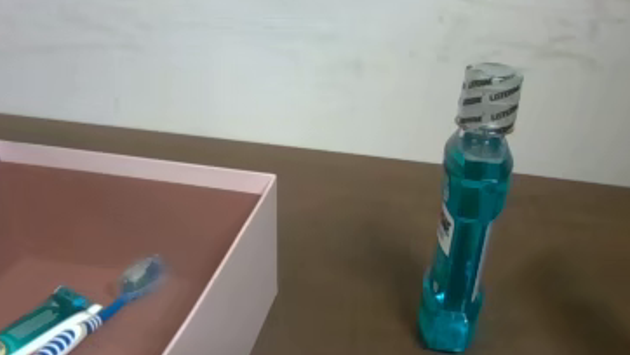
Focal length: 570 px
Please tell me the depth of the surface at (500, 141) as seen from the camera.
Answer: approximately 30 centimetres
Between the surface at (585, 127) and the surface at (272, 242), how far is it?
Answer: approximately 38 centimetres
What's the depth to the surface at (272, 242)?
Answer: approximately 37 centimetres
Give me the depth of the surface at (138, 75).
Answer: approximately 65 centimetres
